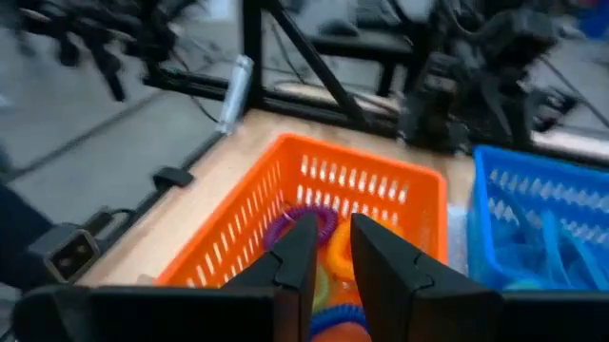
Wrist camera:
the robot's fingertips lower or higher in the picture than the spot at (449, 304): higher
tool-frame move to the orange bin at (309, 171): left by 0.7cm, then down by 2.3cm, then forward by 11.5cm
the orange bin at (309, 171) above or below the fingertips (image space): above
